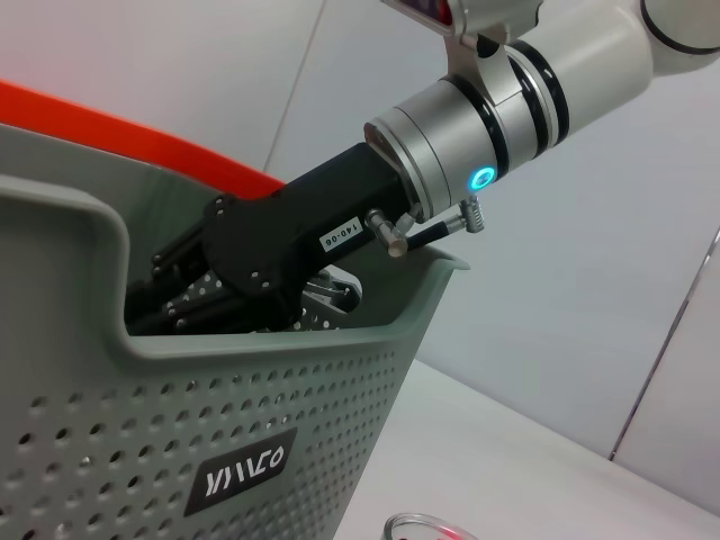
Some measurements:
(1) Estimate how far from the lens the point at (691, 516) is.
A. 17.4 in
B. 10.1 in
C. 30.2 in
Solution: C. 30.2 in
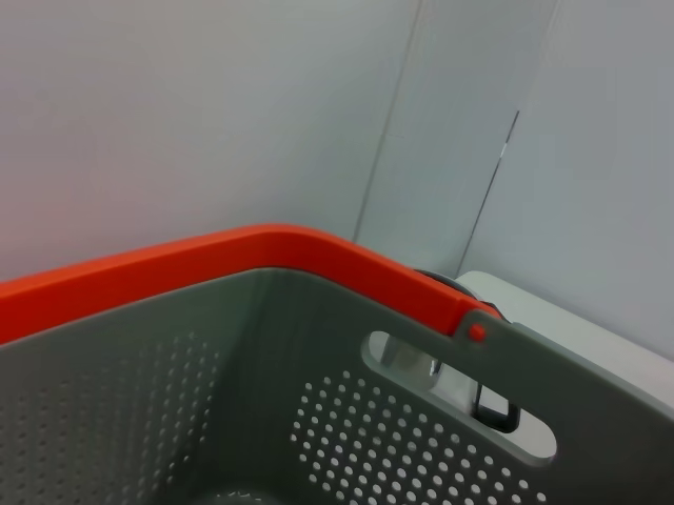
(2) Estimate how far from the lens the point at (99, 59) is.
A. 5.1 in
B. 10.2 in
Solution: B. 10.2 in
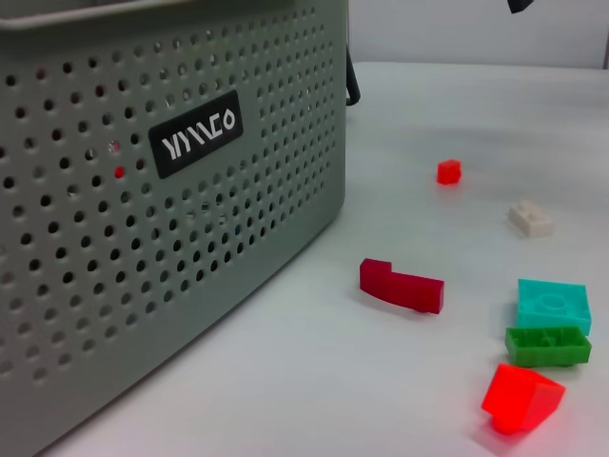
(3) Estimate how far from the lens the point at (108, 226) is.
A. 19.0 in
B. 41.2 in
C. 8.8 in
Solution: C. 8.8 in
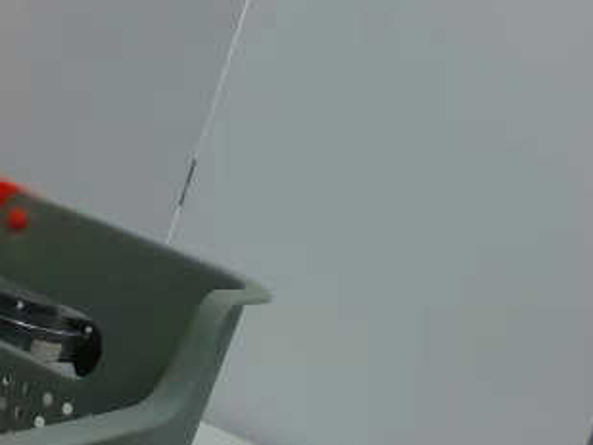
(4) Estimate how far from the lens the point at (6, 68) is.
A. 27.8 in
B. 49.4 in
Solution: A. 27.8 in
